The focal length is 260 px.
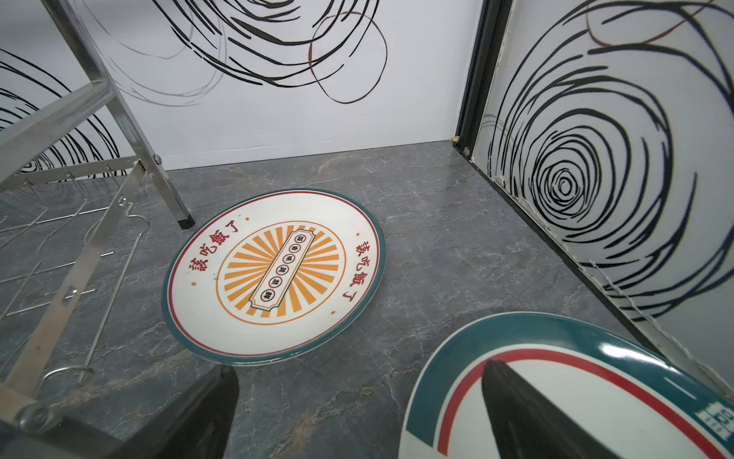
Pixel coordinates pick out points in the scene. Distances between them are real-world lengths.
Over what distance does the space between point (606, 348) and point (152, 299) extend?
364 mm

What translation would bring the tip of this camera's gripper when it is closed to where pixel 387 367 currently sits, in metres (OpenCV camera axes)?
(0.022, 0.045, 0.092)

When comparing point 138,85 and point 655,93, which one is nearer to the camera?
point 655,93

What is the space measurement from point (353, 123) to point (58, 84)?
43.5cm

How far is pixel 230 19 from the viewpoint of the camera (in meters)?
0.35

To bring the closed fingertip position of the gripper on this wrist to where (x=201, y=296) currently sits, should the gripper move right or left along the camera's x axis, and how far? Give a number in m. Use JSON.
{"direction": "left", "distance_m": 0.137}

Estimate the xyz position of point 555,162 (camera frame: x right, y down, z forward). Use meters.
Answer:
(0.247, -0.077, 0.320)

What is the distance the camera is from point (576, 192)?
0.30m

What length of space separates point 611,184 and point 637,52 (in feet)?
0.36

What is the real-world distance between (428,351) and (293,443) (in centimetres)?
10.6

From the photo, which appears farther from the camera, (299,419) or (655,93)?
(655,93)

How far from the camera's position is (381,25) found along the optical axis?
37.9 centimetres

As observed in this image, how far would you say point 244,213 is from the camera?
0.30m

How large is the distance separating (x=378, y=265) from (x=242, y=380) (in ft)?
0.43

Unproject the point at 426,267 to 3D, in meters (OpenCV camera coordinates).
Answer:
(0.067, 0.036, 0.252)

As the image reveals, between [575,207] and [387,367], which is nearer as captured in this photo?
[387,367]

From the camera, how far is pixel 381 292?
23.4 cm

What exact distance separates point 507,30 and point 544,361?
1.373 feet

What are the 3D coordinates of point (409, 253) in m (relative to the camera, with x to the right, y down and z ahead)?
(0.052, 0.025, 0.266)

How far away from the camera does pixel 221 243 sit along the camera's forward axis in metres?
0.27

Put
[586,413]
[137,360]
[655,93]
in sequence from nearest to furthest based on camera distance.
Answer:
[586,413]
[137,360]
[655,93]

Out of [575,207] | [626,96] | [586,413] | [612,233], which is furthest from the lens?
[575,207]

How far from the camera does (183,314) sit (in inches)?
8.12

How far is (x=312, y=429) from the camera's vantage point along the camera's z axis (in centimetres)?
16.1

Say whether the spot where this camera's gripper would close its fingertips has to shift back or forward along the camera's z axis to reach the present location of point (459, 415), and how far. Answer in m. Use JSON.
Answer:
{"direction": "forward", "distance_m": 0.060}

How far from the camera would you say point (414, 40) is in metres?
0.40

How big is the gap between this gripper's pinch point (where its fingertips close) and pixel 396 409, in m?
0.10
